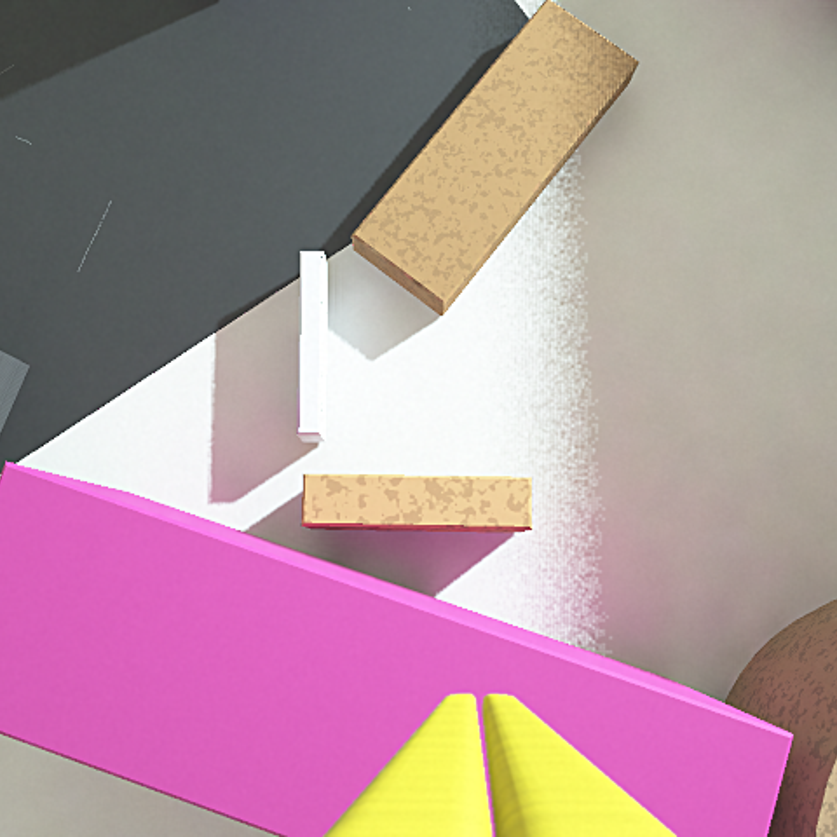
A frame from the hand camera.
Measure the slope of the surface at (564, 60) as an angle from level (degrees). 0
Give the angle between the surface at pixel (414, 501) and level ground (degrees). 0
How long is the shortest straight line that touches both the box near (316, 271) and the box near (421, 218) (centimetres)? 1.0
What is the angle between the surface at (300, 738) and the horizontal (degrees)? 0
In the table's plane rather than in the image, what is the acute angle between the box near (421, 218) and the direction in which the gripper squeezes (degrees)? 53
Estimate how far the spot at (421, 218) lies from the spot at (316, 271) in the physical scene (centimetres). 3.5
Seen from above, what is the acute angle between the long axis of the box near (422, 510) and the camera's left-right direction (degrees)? 1
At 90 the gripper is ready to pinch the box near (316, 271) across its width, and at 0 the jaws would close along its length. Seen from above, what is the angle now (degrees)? 89
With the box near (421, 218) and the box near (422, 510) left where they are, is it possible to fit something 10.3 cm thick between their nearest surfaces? No.
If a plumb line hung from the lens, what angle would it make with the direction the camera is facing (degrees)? 9
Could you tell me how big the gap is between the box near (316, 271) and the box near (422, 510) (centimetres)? 1.2
